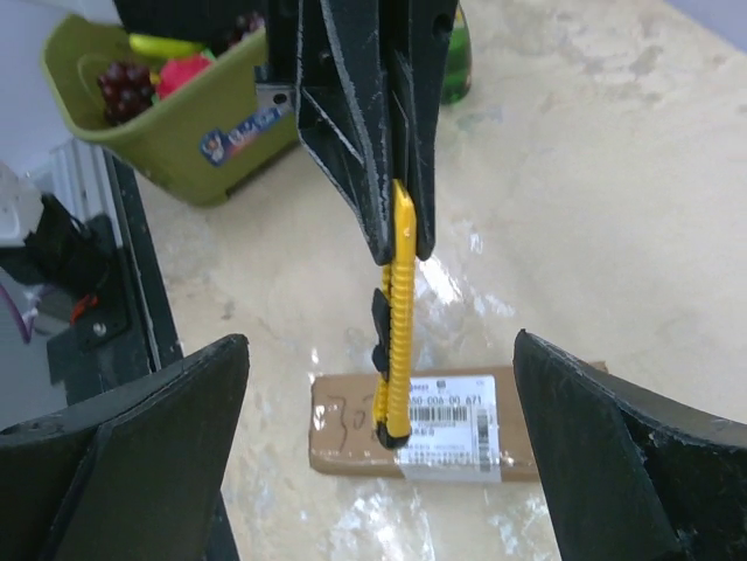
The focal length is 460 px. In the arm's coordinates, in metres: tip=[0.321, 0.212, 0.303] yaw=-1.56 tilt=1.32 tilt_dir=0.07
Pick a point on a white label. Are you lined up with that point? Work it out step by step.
White label: at (452, 447)
Where the gripper would land if lowered straight down: (406, 376)
Gap right in the picture ≈ -0.002 m
Gap up in the picture ≈ -0.009 m
Picture right, in the arm's axes = (cos(yaw), sin(yaw)) = (cos(-1.56), sin(-1.56)) = (0.011, -1.000)
Picture up, in the arm's axes = (-sin(yaw), cos(yaw)) = (1.000, 0.011)
Move = gap right × picture right + gap up × picture up = -0.002 × (0.011, -1.000) + (-0.009) × (1.000, 0.011) = (-0.009, 0.002) m
New position = tip + move = (0.321, 0.212) + (-0.009, 0.002) = (0.312, 0.214) m
Length of the move = √((-0.009)² + 0.002²) = 0.009 m
Lined up (within 0.02 m)? 0.009 < 0.02, so yes
